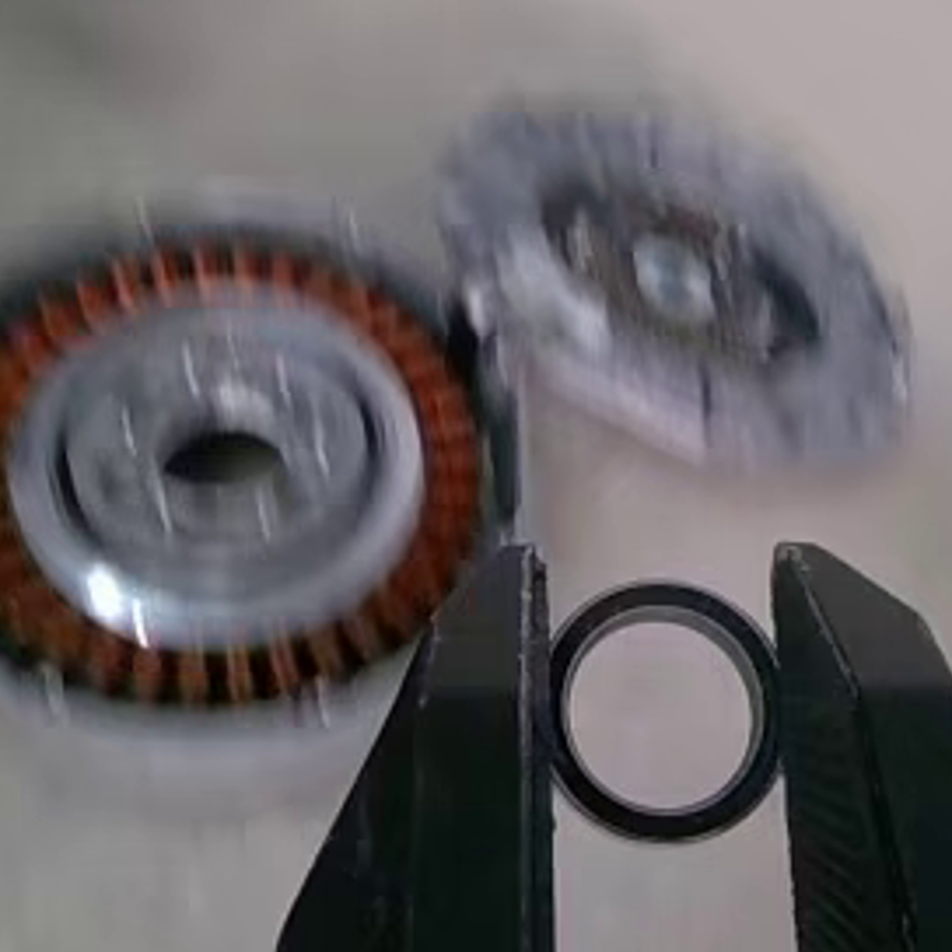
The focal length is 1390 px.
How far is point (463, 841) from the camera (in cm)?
7.1
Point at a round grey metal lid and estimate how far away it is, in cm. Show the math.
Location: (670, 271)
Opposite edges: (447, 160), (905, 402)
Size in the image = sqrt((905 - 447)**2 + (402 - 160)**2) = 518 px
Real size ~ 8.7 cm
Depth = focal length * real size / size in the image = 1390 * 8.7 / 518 = 23.3 cm
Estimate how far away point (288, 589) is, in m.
0.182
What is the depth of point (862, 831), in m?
0.075
